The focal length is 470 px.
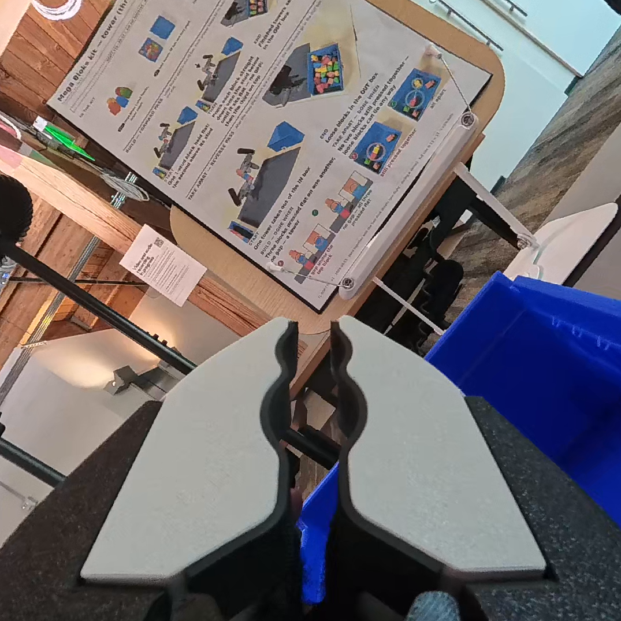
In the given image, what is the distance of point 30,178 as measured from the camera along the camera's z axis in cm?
276.1

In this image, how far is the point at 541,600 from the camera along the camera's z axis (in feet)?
0.185

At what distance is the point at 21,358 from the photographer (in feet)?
15.165

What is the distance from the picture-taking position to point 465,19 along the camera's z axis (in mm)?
4625

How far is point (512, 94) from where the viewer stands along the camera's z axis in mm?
4639

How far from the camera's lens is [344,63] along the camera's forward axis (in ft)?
1.662

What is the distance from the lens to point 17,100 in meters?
3.607

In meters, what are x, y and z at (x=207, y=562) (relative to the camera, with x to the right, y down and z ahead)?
(-0.014, 0.036, 0.062)

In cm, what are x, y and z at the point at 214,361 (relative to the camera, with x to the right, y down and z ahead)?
(-2.2, 1.3, 10.7)

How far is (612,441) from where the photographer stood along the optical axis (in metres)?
0.246

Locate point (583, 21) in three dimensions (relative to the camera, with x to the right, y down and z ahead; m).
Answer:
(2.539, -2.633, 4.602)

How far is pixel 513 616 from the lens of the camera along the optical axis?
5.5cm
